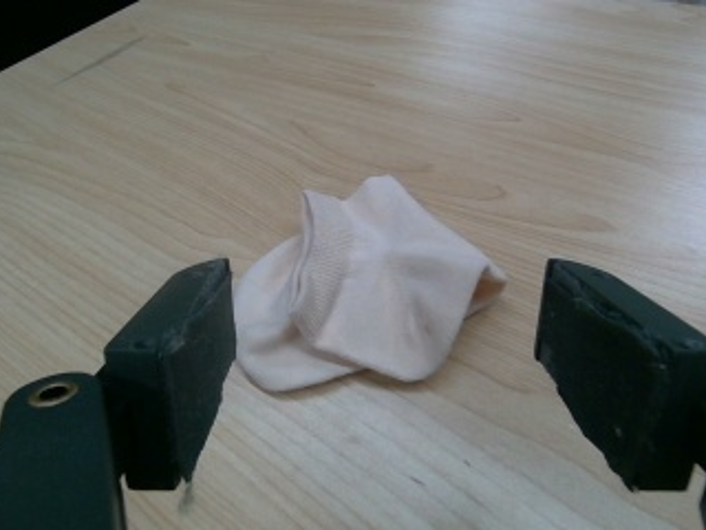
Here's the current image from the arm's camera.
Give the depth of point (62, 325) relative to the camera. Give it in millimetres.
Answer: It's roughly 213mm from the lens.
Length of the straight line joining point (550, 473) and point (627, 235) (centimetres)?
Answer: About 11.5cm apart.
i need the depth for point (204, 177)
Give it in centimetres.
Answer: Approximately 27.2cm.
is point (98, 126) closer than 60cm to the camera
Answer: Yes
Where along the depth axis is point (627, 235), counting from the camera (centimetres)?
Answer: I'd estimate 21.2cm.
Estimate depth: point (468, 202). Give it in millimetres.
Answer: The depth is 236mm.
